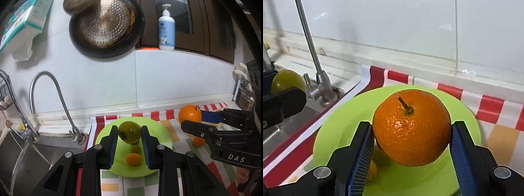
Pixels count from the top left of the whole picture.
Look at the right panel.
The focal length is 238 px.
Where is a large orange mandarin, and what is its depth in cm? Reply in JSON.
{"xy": [412, 132], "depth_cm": 10.5}
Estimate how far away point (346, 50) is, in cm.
47.5
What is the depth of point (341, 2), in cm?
42.5
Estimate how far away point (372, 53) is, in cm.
44.5
